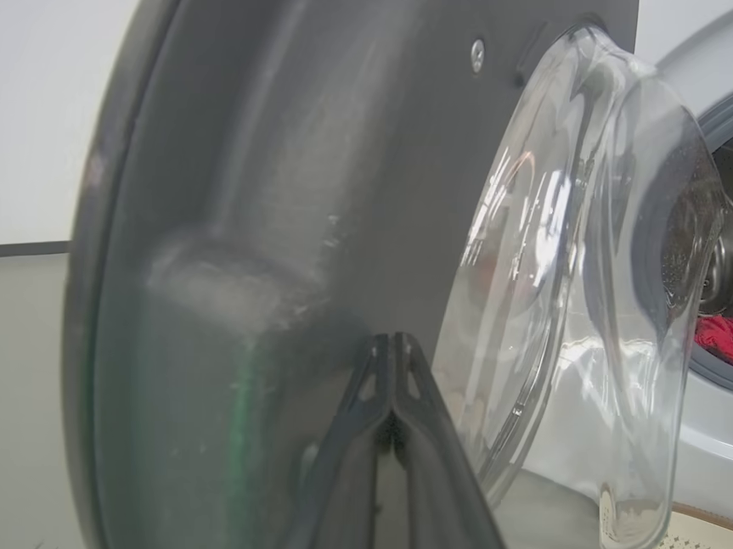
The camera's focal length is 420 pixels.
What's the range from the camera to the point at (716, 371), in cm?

42.7

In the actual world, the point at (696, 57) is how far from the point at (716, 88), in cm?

3.4

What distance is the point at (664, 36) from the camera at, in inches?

14.1

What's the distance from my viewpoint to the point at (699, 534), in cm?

45.6

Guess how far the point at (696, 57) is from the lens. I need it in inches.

14.2

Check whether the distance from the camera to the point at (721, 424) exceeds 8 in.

yes

